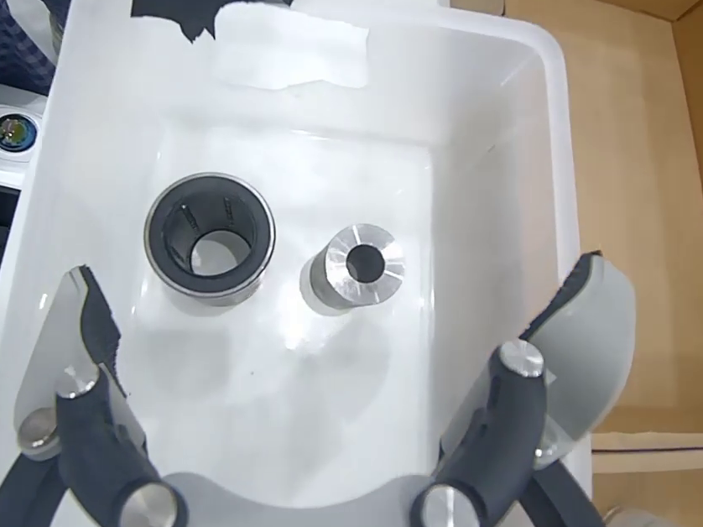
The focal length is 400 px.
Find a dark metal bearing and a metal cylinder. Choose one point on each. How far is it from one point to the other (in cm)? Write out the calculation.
Dark metal bearing: pixel (201, 206), depth: about 17.8 cm
Metal cylinder: pixel (358, 267), depth: about 18.6 cm
Offset across the image: about 7.5 cm
Depth offset = 18.6 - 17.8 = 0.8 cm
Distance = sqrt(offset across the image^2 + depth offset^2) = sqrt(7.5^2 + 0.8^2) = 7.5 cm
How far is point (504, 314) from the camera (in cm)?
17.5
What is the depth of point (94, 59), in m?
0.157
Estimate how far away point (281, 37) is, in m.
0.174
